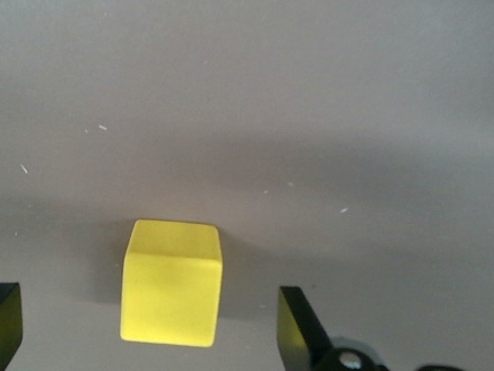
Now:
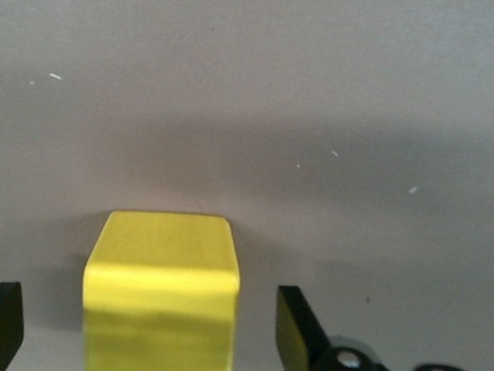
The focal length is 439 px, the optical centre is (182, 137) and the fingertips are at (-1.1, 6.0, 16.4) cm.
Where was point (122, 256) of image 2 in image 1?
[148, 249]
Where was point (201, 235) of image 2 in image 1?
[198, 237]
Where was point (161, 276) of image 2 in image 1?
[172, 262]
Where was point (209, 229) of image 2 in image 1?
[204, 233]
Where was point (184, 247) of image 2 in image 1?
[187, 244]
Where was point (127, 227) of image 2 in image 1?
[148, 230]
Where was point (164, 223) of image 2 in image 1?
[173, 228]
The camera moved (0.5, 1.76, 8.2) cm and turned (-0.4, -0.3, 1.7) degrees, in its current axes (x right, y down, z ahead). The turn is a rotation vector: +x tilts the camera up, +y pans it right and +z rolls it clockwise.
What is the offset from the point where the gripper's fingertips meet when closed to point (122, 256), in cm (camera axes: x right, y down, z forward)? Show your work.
Same point in image 1: (148, 249)
Lens distortion: small
Corrected for the turn = (148, 249) rotated by (0.4, 0.3, -1.7) degrees = (154, 247)
Shift in x = 154 - 122 = 32 px
Pixels from centre = 154 - 182 = -28 px
Depth = (focal length * move right - pixels from centre * move ahead) / shift = (439 * 0.5 - (-28) * 8.2) / 32 = (219.5 - (-229.6)) / 32 = 449.1 / 32 = 14.0 cm
Right of the camera = (x - centre x) * depth / focal length = (122 - 182) * 14.0 / 439 = -1.9 cm
Down from the camera = (y - centre y) * depth / focal length = (256 - 137) * 14.0 / 439 = 3.8 cm
Offset = (right, down, depth) - fingertips = (-1.9, 3.8, 14.0) - (-1.1, 6.0, 16.4) = (-0.8, -2.2, -2.4) cm
Would the fingertips close on that exact spot? no
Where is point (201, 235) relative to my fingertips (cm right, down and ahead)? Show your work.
Same point in image 1: (198, 237)
Lens distortion: small
Corrected for the turn = (198, 237) rotated by (0.4, 0.3, -1.7) degrees = (203, 233)
Shift in x = 203 - 201 = 2 px, too small to triangulate
Depth by eye ≈ 16.8 cm
Right of the camera = (x - centre x) * depth / focal length = (201 - 182) * 16.8 / 439 = 0.7 cm
Down from the camera = (y - centre y) * depth / focal length = (235 - 137) * 16.8 / 439 = 3.8 cm
Offset = (right, down, depth) - fingertips = (0.7, 3.8, 16.8) - (-1.1, 6.0, 16.4) = (1.8, -2.2, 0.4) cm
Would the fingertips close on that exact spot? no
